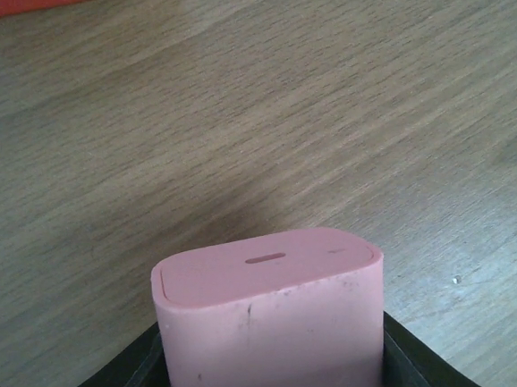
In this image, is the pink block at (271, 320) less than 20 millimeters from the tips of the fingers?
No

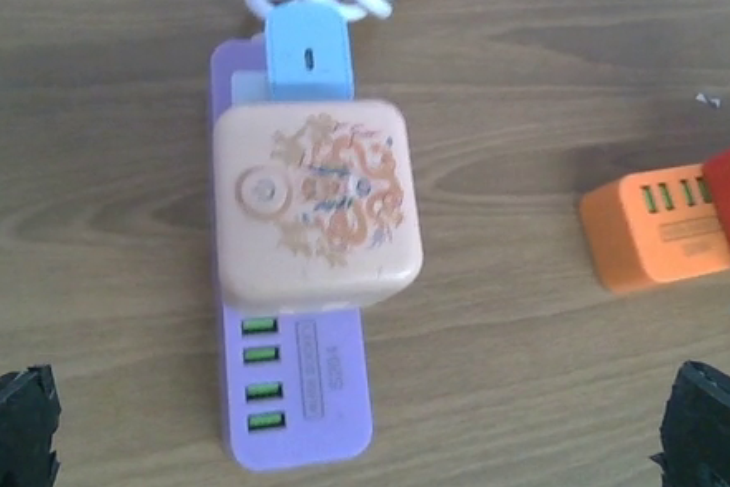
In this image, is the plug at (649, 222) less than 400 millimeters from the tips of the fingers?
Yes

